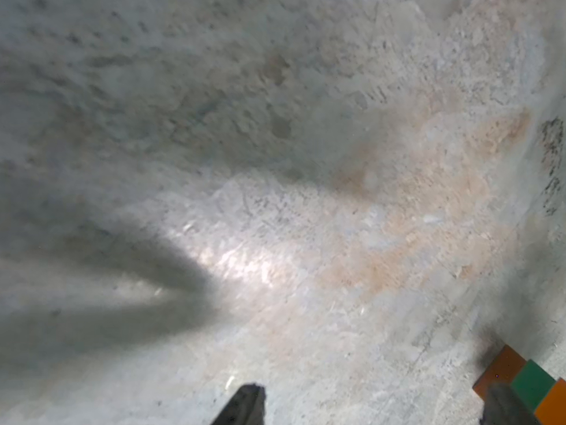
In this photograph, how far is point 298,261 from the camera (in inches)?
4.67

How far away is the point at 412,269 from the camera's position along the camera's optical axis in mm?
143

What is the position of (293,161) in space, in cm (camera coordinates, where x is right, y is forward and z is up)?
(0.3, 10.3, 1.3)

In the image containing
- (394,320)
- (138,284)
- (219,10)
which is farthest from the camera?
(394,320)

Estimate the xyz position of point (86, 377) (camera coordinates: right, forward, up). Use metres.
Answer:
(-0.044, 0.108, -0.036)

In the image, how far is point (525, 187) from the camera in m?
0.155

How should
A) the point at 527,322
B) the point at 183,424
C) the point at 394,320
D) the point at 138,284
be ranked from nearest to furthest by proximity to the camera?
the point at 138,284 < the point at 183,424 < the point at 394,320 < the point at 527,322

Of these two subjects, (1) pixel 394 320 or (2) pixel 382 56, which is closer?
(2) pixel 382 56

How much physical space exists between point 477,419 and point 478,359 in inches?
2.35

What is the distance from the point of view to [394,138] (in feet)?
0.372

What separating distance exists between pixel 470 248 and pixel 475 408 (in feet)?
0.412

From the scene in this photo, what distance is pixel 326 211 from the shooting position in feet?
0.377

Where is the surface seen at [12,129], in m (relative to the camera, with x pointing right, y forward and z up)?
(-0.045, 0.080, 0.014)

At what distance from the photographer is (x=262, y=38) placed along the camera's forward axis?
0.087 meters

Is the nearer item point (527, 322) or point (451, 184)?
point (451, 184)

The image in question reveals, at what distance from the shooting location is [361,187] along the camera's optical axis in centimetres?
11.7

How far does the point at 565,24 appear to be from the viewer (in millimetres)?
123

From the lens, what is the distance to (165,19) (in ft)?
0.261

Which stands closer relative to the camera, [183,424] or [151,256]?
[151,256]

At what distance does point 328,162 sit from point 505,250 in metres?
0.113

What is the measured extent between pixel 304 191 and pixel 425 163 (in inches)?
1.76

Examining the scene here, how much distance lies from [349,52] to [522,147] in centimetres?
9.5

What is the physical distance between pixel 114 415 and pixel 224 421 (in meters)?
0.042
